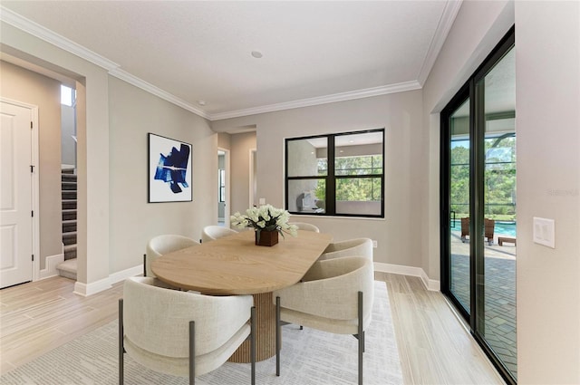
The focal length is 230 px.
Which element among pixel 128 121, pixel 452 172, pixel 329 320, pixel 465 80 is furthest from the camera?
pixel 128 121

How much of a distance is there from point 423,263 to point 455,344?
4.66 feet

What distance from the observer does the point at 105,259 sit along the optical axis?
114 inches

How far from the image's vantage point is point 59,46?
2.43m

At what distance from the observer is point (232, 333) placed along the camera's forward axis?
1.15 metres

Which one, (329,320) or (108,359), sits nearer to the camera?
(329,320)

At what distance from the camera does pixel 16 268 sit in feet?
9.69

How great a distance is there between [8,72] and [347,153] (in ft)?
15.2

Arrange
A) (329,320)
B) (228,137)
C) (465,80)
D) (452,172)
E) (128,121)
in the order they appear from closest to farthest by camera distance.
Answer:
(329,320)
(465,80)
(452,172)
(128,121)
(228,137)

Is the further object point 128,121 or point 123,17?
point 128,121

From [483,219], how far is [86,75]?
4266 mm

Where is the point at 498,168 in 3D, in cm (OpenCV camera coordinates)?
(150, -17, 167)

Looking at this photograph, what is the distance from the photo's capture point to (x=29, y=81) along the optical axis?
10.1 ft

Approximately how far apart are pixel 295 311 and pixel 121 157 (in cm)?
311

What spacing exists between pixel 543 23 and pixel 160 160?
4.12m

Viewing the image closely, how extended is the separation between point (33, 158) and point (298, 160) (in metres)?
3.74

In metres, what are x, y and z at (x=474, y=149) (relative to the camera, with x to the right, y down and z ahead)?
(1.56, -0.37, 1.97)

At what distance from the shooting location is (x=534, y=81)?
1060mm

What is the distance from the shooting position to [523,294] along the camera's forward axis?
1.15 meters

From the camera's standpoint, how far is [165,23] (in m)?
2.15

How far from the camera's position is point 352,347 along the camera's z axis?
182 cm

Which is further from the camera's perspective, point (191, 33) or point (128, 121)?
point (128, 121)

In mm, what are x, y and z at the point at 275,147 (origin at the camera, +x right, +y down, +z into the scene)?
(-254, -819, 4207)
